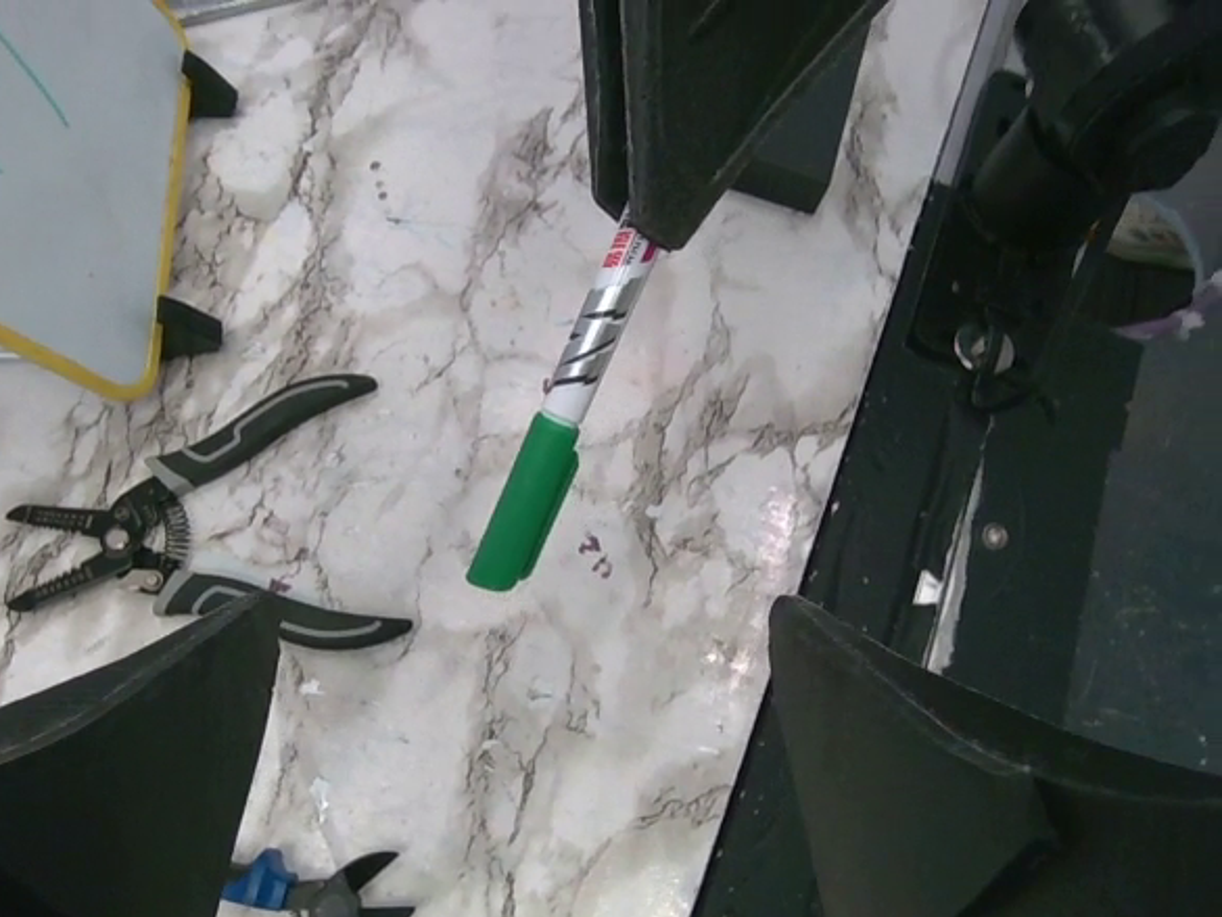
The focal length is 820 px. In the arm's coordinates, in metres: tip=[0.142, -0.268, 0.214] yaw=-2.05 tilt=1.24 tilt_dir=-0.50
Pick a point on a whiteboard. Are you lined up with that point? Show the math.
Whiteboard: at (36, 113)
Going straight down, the gripper lands at: (511, 732)
Error right in the picture ≈ -0.191 m
Error up in the picture ≈ 0.223 m
Picture right, in the arm's axes = (cos(yaw), sin(yaw)) = (cos(-2.05), sin(-2.05)) = (-0.461, -0.887)
Picture up, in the arm's axes = (-sin(yaw), cos(yaw)) = (0.887, -0.461)
Move = error right × picture right + error up × picture up = -0.191 × (-0.461, -0.887) + 0.223 × (0.887, -0.461) = (0.286, 0.067) m
New position = tip + move = (0.142, -0.268) + (0.286, 0.067) = (0.428, -0.201) m
Distance to move = √(0.286² + 0.067²) = 0.294 m
Lined up (within 0.02 m)? 0.294 ≥ 0.02, so no
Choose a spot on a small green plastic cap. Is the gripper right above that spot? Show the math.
Small green plastic cap: at (542, 475)
Going straight down, the gripper lands at: (511, 732)
Error right in the picture ≈ 0.004 m
Error up in the picture ≈ 0.035 m
Picture right, in the arm's axes = (cos(yaw), sin(yaw)) = (cos(-2.05), sin(-2.05)) = (-0.461, -0.887)
Picture up, in the arm's axes = (-sin(yaw), cos(yaw)) = (0.887, -0.461)
Move = error right × picture right + error up × picture up = 0.004 × (-0.461, -0.887) + 0.035 × (0.887, -0.461) = (0.029, -0.020) m
New position = tip + move = (0.142, -0.268) + (0.029, -0.020) = (0.171, -0.288) m
Distance to move = √(0.029² + (-0.020)²) = 0.035 m
Lined up (within 0.02 m)? 0.035 ≥ 0.02, so no
